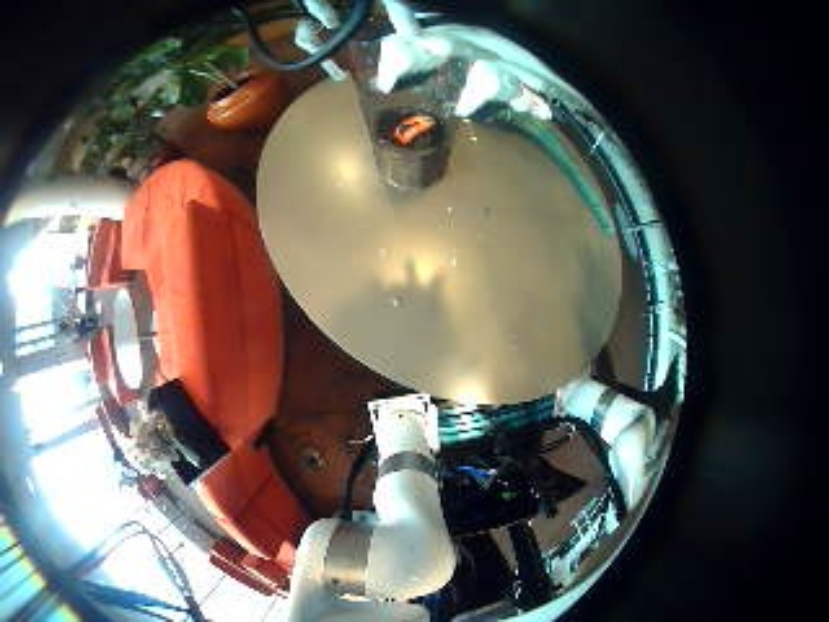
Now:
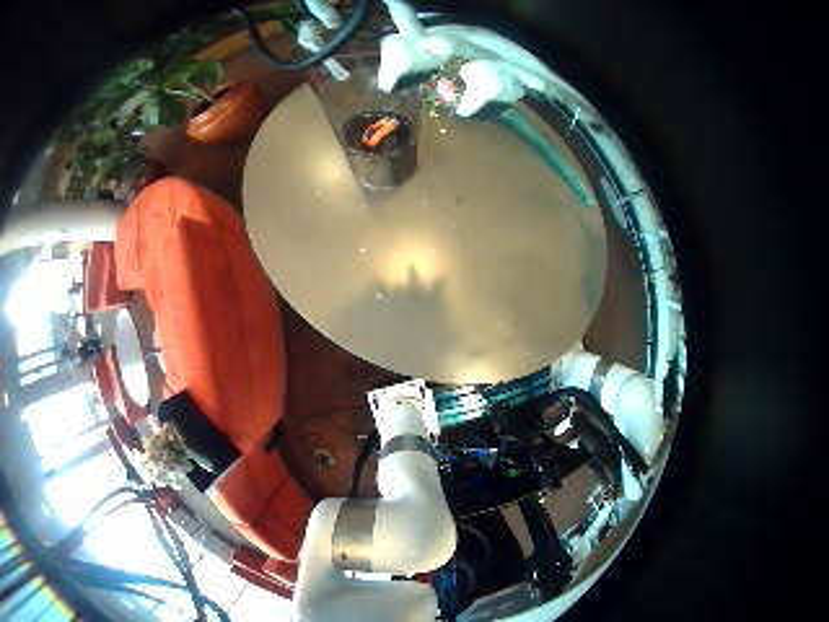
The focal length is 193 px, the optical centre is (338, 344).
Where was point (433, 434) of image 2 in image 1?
[433, 450]
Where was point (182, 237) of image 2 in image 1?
[190, 221]
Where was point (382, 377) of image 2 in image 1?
[380, 384]
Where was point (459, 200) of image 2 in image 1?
[486, 212]
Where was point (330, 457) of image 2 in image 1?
[320, 459]
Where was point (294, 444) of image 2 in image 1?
[283, 443]
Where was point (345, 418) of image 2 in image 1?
[339, 421]
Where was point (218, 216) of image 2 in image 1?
[229, 203]
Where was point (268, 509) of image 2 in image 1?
[251, 505]
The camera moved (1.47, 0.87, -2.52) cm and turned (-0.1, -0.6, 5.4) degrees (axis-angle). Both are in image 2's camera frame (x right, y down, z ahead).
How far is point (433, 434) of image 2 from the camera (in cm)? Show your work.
Match in image 1: (433, 450)
Lens distortion: too large to triangulate
Depth by eye ≈ 39.3 cm
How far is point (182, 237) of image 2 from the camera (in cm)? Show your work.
Match in image 1: (190, 221)
Lens distortion: too large to triangulate
Depth by eye ≈ 55.6 cm
